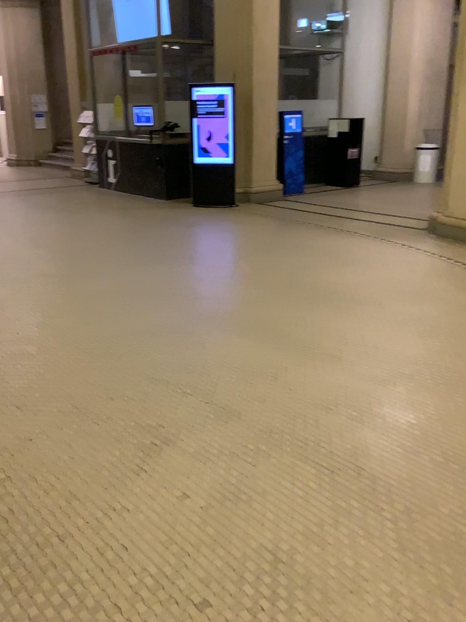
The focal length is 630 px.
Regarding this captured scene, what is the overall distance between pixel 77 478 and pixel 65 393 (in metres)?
0.88

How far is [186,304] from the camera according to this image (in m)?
4.88

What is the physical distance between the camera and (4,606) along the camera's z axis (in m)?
1.95

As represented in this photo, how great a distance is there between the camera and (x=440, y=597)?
200cm

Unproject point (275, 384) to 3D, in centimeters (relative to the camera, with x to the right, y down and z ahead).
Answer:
(24, 42, 353)

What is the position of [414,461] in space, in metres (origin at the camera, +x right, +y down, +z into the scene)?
(0.80, 0.66, 2.77)

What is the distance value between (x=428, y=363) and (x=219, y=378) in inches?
50.4

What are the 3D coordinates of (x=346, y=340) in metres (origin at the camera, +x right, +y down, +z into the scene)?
(0.75, 0.20, 4.18)

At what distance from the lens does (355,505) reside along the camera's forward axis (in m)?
2.46

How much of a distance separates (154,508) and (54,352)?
1.86 metres

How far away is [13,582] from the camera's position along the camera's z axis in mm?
2049

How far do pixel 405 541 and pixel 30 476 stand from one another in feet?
5.06

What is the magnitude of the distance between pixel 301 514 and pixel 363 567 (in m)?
0.34

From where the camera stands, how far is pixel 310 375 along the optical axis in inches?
144

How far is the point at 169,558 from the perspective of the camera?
2.17 metres

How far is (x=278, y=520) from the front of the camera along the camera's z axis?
7.78 feet

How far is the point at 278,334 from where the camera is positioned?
4.28 metres
